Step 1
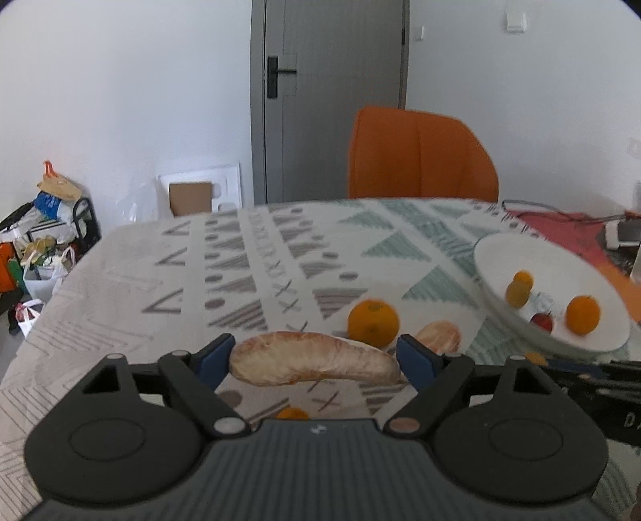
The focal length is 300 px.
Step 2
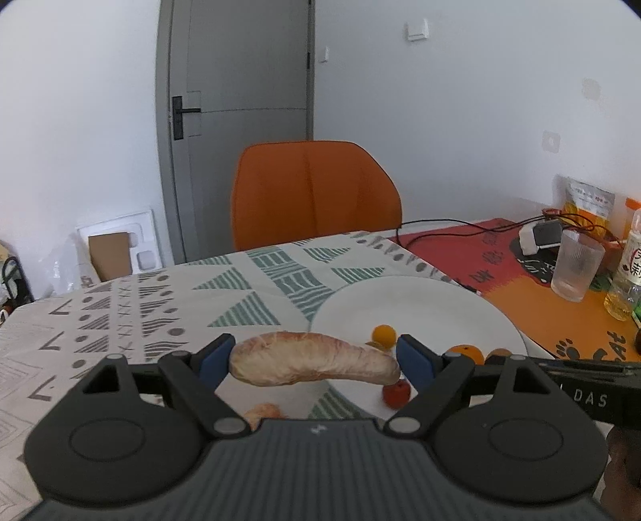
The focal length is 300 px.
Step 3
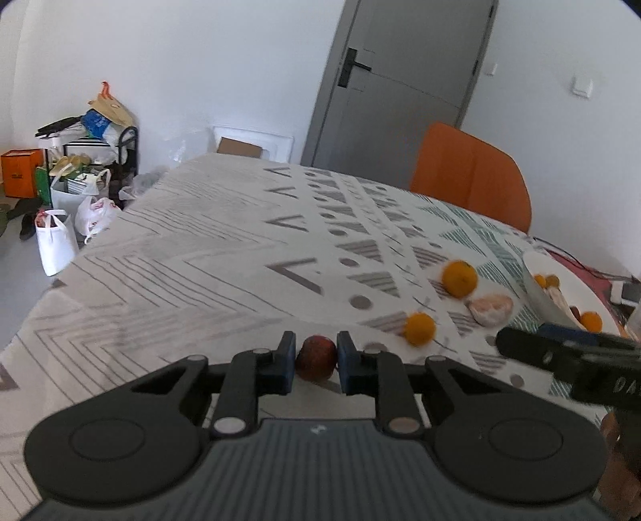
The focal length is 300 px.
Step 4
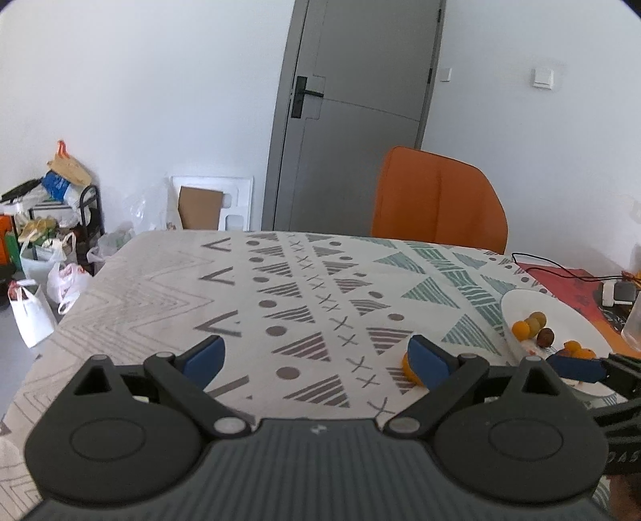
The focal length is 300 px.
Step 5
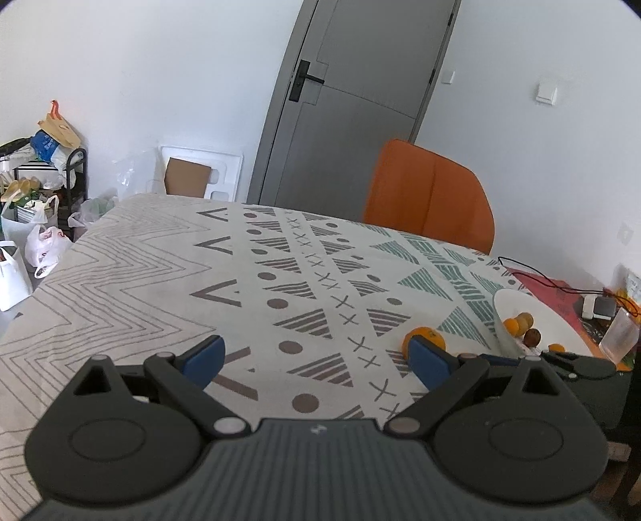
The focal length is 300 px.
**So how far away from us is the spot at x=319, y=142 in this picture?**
153.2 cm.

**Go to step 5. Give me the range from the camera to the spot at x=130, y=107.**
114.9 cm.

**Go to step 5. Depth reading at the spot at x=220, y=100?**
128.1 cm.

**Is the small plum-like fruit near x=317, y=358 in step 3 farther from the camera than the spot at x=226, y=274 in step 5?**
No.

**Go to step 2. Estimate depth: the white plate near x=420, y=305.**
31.7 cm.

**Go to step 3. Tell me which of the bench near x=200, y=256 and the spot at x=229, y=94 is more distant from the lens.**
The spot at x=229, y=94.

